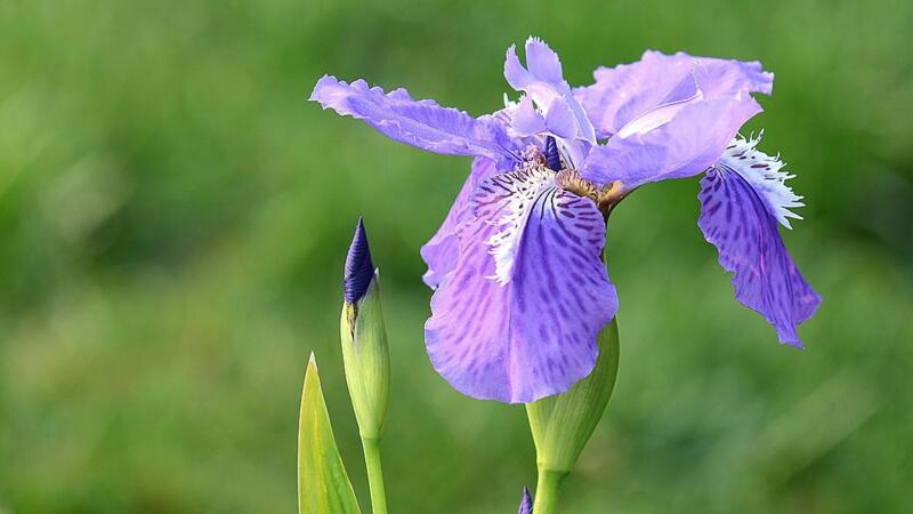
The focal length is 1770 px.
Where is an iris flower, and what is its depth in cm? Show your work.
Position in the image: (567, 202)
Edge pixels: (423, 250), (776, 158)
Size in pixels = √((776 − 423)² + (250 − 158)²) = 365 px
Actual size ≈ 7.7 cm
Depth = focal length × actual size / size in pixels = 1770 × 7.7 / 365 = 37.3 cm
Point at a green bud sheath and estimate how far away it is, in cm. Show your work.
Position in the image: (366, 360)
Edge pixels: (370, 438), (373, 274)
Size in pixels = √((373 − 370)² + (438 − 274)²) = 164 px
Actual size ≈ 3.7 cm
Depth = focal length × actual size / size in pixels = 1770 × 3.7 / 164 = 39.9 cm
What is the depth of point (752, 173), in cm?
39.6
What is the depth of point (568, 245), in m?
0.368
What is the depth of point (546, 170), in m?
0.390
